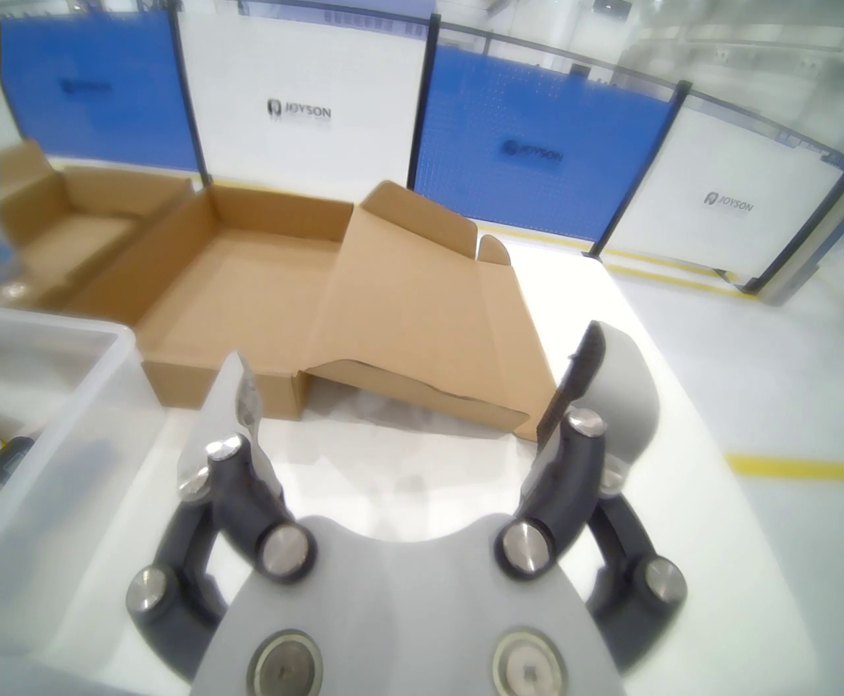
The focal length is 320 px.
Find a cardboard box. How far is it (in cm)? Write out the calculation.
Pixel: (379, 296)
Edges: (94, 279), (530, 316)
Apparent size = √((530 - 94)² + (316 - 279)²) = 438 px
Actual size ≈ 49.3 cm
Distance from the camera = focal length × actual size / apparent size = 320 × 49.3 / 438 = 36.0 cm
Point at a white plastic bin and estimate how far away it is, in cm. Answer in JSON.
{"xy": [68, 489], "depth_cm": 16.8}
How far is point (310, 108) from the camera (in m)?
1.94
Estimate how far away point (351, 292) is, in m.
0.33
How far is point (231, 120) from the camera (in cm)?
201.0
